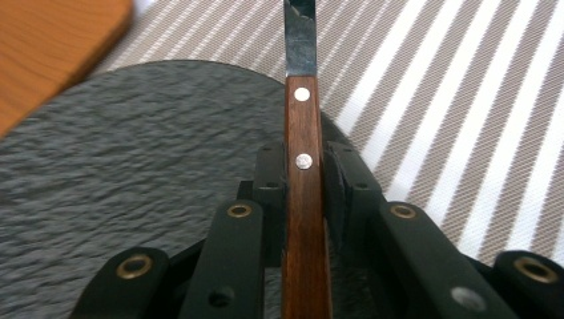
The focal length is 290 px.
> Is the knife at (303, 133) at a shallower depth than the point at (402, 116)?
Yes
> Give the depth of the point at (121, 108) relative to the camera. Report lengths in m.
0.158 m
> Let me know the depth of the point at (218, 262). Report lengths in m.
0.056 m
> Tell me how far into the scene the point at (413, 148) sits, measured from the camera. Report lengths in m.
0.171 m
